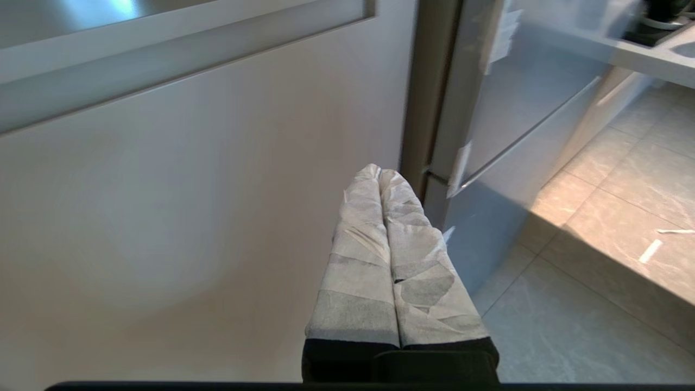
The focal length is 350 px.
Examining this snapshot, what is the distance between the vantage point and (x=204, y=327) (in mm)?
460

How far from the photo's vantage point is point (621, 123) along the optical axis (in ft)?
6.696

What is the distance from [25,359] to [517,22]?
0.594 metres

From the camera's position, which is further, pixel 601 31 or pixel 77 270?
pixel 601 31

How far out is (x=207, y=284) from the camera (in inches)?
16.48

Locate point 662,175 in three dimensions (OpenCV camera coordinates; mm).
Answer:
(1571, -121, 1751)

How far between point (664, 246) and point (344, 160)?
5.498ft

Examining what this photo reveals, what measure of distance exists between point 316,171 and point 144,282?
0.729ft

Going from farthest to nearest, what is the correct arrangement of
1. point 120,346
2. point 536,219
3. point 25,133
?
point 536,219 → point 120,346 → point 25,133

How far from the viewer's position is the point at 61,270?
0.955 ft

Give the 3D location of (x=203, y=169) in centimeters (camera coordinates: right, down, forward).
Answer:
(-13.2, -2.8, 33.0)

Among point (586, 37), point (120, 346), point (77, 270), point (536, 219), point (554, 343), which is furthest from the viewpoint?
point (536, 219)

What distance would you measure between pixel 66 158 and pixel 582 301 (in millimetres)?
1561

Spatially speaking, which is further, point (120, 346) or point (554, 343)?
point (554, 343)

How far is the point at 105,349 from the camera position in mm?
367

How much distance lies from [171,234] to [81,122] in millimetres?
134

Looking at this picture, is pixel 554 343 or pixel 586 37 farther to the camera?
pixel 554 343

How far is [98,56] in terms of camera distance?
0.232 metres

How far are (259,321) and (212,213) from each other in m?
0.245

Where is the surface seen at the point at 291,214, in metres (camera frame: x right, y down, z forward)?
(-0.069, 0.019, 0.456)

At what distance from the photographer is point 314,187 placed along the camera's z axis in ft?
1.501

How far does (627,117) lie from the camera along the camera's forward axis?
6.826 ft

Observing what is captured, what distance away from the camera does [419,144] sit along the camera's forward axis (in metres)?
0.571
